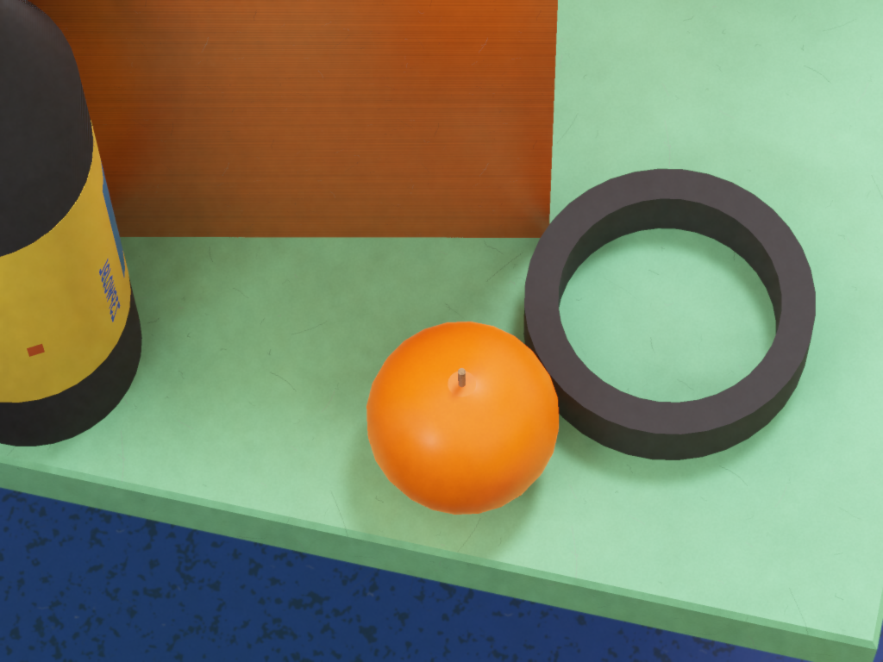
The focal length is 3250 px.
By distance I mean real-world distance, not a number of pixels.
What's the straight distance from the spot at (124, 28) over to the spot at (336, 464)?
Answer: 18 cm.
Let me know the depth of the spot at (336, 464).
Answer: 111 cm.
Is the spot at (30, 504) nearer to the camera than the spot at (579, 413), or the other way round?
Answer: The spot at (579, 413).
